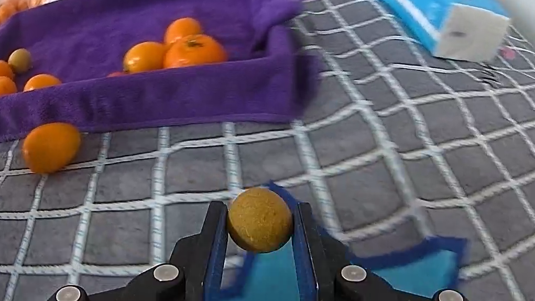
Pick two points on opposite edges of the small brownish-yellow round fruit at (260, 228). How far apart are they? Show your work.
Real size ≈ 2.3 cm
Edges: (260, 187), (260, 252)
Size in the image = 252 - 187 = 65 px
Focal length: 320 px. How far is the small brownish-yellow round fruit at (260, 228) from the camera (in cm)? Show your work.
Distance from the camera = focal length × real size / size in the image = 320 × 2.3 / 65 = 11.3 cm
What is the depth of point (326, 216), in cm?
15.1
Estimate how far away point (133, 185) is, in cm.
17.0
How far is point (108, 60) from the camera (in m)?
0.263
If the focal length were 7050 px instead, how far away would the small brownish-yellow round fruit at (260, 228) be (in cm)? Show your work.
Distance from the camera = focal length × real size / size in the image = 7050 × 2.3 / 65 = 249.5 cm
